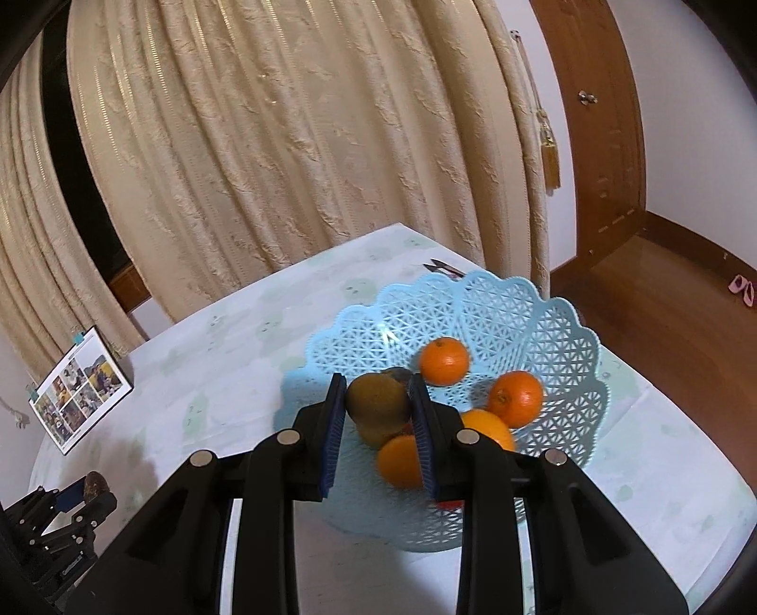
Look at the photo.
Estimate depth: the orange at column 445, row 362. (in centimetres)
That's 20.5 centimetres.
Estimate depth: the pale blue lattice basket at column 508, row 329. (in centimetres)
That's 21.7 centimetres.
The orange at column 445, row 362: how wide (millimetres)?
About 38 millimetres across.
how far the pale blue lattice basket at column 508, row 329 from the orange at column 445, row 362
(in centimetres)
I'd say 6.2 centimetres.
